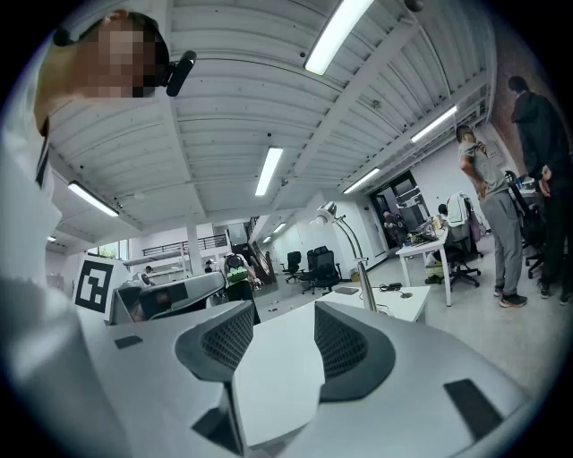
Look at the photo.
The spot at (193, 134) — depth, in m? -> around 1.370m
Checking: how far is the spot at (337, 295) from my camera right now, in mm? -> around 776mm
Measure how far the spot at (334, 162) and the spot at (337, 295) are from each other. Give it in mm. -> around 3037mm
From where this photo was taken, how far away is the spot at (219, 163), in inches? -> around 80.4in
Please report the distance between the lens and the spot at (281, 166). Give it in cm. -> around 261.6cm
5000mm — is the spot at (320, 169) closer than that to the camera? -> yes
